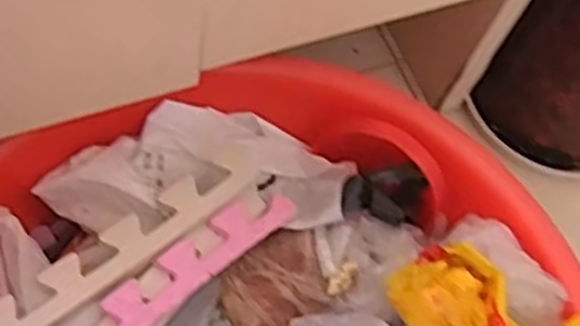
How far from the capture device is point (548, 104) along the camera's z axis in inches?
31.52

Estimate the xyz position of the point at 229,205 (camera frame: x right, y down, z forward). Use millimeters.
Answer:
(-50, 35, 616)

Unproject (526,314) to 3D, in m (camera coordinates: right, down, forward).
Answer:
(0.174, 0.114, 0.597)

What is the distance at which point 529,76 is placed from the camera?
0.797 meters

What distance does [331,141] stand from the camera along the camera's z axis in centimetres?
67.4

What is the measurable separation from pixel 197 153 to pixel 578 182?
44.0cm

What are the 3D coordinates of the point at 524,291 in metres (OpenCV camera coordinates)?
(0.173, 0.097, 0.598)

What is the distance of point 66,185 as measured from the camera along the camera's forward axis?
614 mm

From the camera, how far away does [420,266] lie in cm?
58.1

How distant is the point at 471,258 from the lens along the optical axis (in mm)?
576

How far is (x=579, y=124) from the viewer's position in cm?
80.6

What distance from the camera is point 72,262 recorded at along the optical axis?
0.563m

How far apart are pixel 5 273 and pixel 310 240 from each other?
245mm

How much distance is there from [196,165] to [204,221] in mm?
68

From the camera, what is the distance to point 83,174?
609mm
